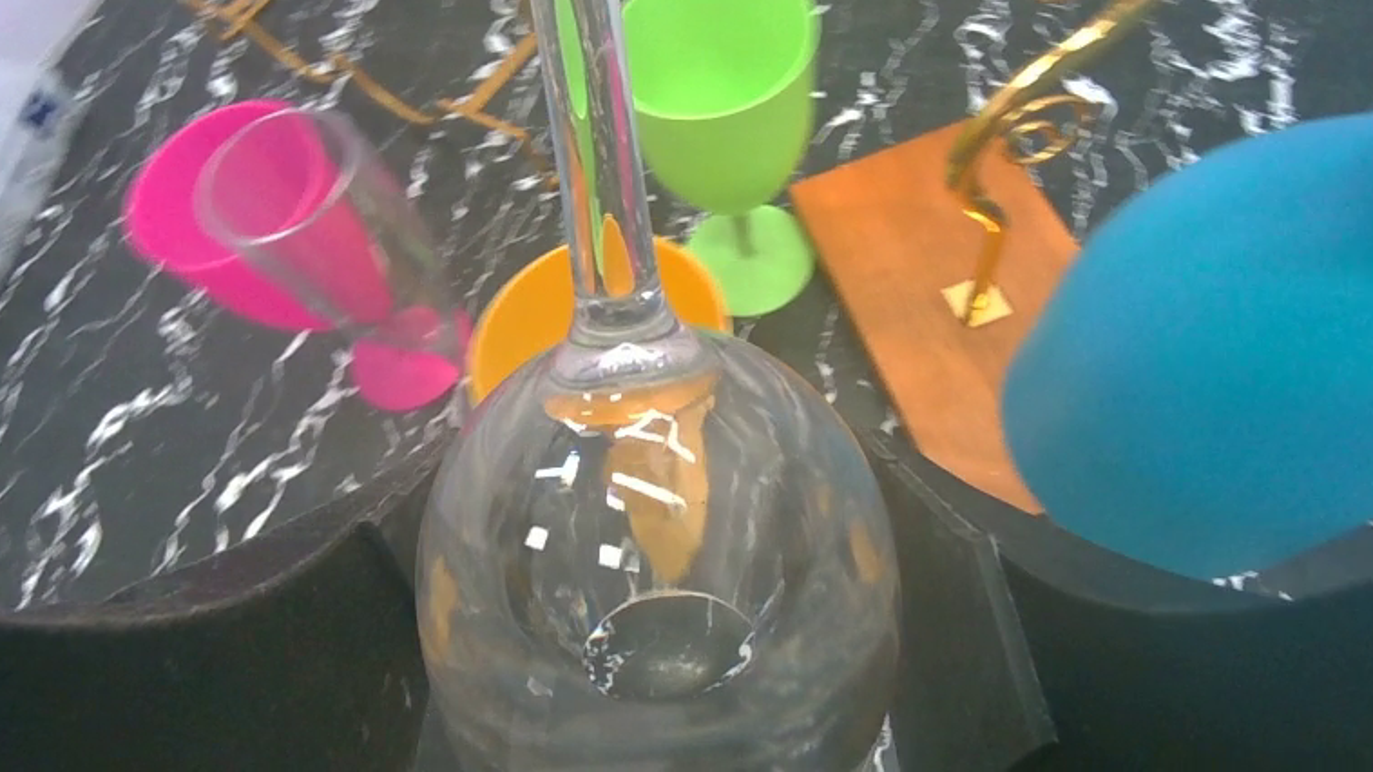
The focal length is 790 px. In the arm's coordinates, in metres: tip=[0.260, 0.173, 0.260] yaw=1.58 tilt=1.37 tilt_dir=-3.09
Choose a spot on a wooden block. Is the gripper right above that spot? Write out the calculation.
Wooden block: at (897, 238)
Going straight down, the gripper lands at: (667, 445)
Offset right in the picture ≈ 0.083 m
Offset up in the picture ≈ 0.192 m
Picture right, in the arm's axes = (cos(yaw), sin(yaw)) = (cos(1.58), sin(1.58)) = (-0.009, 1.000)
Picture up, in the arm's axes = (-sin(yaw), cos(yaw)) = (-1.000, -0.009)
Move = offset right · picture right + offset up · picture up = 0.083 · (-0.009, 1.000) + 0.192 · (-1.000, -0.009) = (-0.193, 0.081) m
Target = tip + move = (0.260, 0.173) + (-0.193, 0.081) = (0.067, 0.254) m
Length of the move = √((-0.193)² + 0.081²) = 0.209 m
Lined up (within 0.02 m)? 0.209 ≥ 0.02, so no
